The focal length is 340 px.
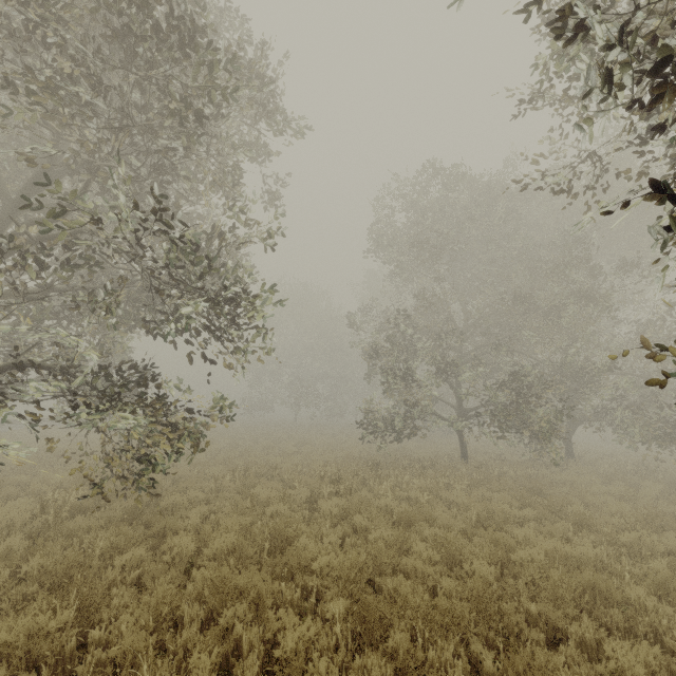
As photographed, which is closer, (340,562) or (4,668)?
(4,668)

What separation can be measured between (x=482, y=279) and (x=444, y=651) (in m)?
15.0

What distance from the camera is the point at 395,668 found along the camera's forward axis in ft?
13.2

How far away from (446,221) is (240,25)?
10.3 m

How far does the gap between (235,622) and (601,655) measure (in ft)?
14.5

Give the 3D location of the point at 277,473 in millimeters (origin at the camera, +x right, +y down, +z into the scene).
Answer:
(-2184, 4881, 12156)

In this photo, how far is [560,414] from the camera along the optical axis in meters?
12.1

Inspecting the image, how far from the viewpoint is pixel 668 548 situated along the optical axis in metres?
7.09

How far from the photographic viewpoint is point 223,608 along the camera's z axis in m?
4.66

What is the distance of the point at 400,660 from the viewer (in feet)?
12.1

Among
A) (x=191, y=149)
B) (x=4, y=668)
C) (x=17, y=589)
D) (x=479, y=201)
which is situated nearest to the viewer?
(x=4, y=668)

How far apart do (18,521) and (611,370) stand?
18020 mm

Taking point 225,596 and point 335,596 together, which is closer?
point 225,596

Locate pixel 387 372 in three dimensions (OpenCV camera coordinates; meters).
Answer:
(1.97, 1.38, 13.54)

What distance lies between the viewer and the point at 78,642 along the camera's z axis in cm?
422

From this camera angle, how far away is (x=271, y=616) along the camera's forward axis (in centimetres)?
428

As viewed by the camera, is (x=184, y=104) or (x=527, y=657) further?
(x=184, y=104)

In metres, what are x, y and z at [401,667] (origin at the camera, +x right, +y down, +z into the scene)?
(0.70, 3.59, 3.69)

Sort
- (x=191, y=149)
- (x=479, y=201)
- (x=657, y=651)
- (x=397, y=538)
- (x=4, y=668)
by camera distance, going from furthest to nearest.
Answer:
(x=479, y=201)
(x=397, y=538)
(x=191, y=149)
(x=657, y=651)
(x=4, y=668)

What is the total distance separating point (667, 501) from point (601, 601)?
8.18m

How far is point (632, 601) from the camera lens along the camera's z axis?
474 centimetres

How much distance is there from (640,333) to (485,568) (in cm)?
1538

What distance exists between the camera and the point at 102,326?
9.86 metres
